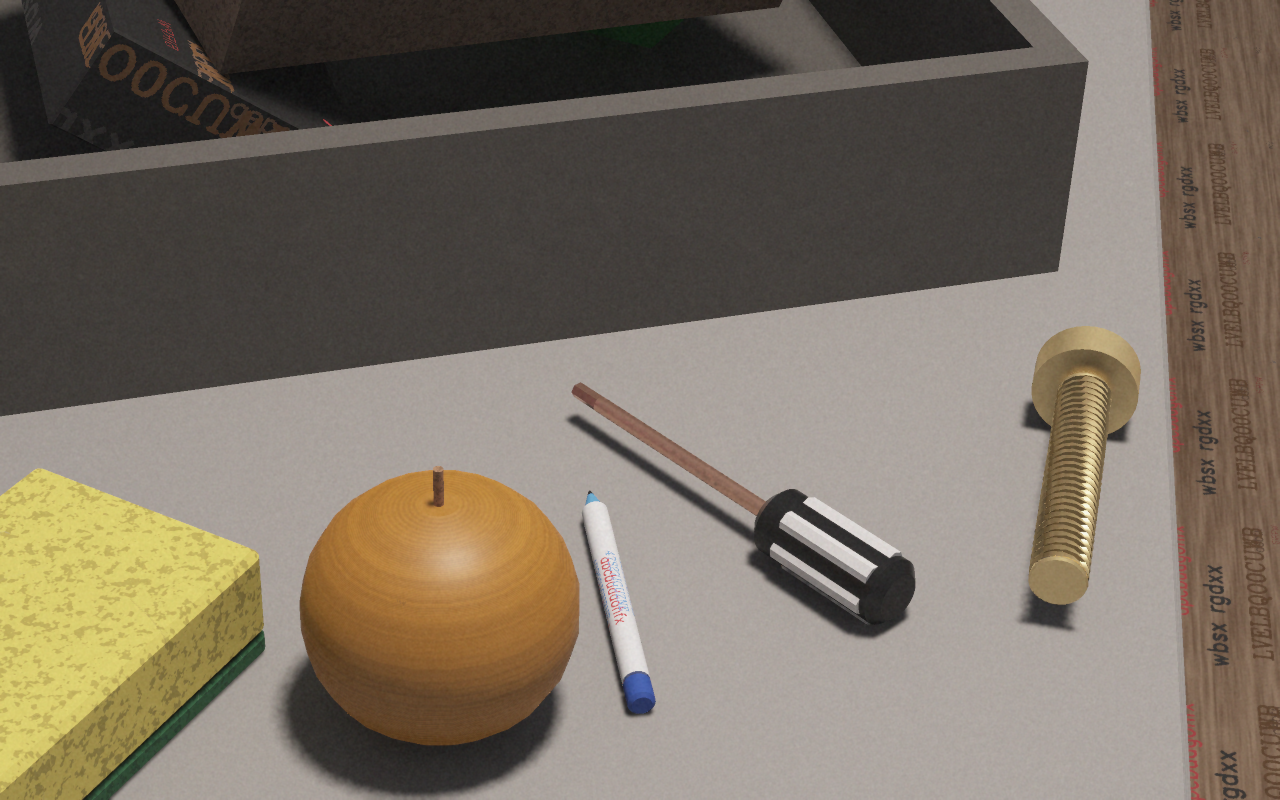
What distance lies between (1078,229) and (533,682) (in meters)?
0.318

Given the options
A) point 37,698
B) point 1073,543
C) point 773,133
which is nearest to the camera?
point 37,698

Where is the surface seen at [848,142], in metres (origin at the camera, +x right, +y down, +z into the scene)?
(0.063, -0.077, 0.757)

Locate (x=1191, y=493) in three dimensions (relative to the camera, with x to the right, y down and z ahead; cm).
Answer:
(45.8, 7.8, 209.1)

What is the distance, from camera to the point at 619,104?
73.3 centimetres

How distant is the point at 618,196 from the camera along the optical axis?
2.440ft

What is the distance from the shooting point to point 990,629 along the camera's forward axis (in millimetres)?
658

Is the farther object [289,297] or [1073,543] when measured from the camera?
[289,297]

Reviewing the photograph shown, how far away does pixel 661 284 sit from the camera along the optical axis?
2.513 feet

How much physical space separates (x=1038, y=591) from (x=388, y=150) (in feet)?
0.722

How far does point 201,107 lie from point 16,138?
0.121m

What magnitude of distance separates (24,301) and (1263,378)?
1.696 meters

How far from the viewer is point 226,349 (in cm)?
73.4

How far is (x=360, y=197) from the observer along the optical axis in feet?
2.357

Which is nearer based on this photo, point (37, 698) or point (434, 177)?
point (37, 698)

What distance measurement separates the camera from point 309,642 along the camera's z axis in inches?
23.49

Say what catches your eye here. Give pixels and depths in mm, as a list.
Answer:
- screwdriver (796, 531): 661 mm

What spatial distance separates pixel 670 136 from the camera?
737mm
